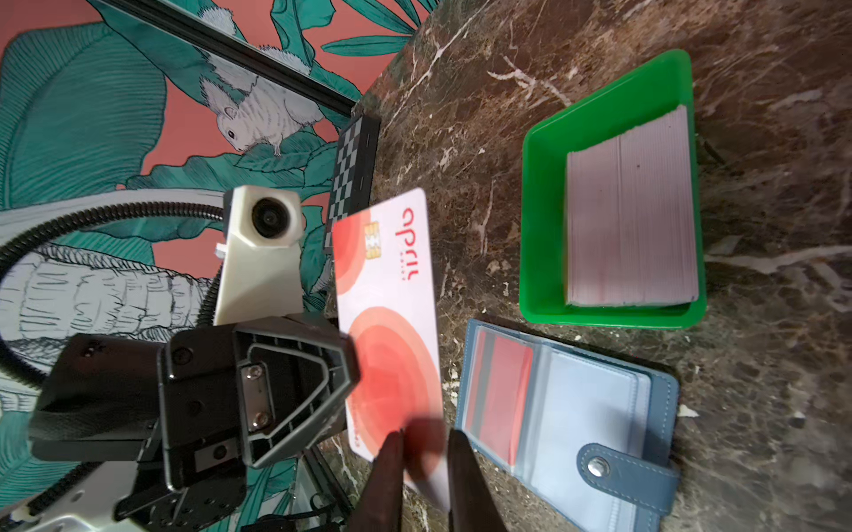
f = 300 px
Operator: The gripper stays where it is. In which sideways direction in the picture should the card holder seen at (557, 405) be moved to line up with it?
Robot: Left
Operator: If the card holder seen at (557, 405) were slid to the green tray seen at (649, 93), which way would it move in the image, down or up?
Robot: Up
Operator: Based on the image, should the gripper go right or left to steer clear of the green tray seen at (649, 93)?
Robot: Left
